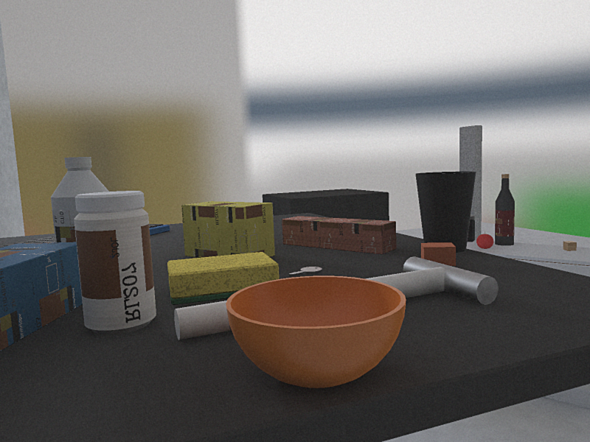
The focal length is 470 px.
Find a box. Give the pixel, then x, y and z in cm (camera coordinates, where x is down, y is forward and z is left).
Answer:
[228, 228], at (1.1, 67.1, 9.5)

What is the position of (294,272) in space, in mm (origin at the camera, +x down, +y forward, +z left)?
(64, 579, 0)

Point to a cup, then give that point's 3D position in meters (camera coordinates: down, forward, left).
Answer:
[445,206], at (-0.020, 0.661, -0.212)

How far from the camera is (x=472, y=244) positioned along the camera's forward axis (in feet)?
6.744

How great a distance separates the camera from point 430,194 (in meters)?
0.669

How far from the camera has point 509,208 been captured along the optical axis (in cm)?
197.0

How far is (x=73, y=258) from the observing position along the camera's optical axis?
1.561 feet

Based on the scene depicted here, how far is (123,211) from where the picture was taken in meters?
0.391

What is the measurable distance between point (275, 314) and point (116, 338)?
0.463 feet

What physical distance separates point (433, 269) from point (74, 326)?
0.345 m

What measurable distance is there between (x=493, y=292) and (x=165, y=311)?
12.29 inches

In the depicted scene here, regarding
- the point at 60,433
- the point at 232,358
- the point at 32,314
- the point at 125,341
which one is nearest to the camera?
the point at 60,433

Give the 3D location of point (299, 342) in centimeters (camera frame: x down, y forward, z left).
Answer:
(6.6, 25.4, -0.3)

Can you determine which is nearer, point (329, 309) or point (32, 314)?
point (329, 309)

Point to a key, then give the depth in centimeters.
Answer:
[307, 271], 58.2 centimeters

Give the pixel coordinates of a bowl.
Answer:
(316,345)

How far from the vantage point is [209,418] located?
26.1 centimetres

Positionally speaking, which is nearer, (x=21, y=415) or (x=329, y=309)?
(x=21, y=415)

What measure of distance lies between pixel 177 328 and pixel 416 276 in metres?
0.231

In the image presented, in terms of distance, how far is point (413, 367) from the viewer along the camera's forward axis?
312 mm

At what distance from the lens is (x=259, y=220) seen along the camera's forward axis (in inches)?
26.65
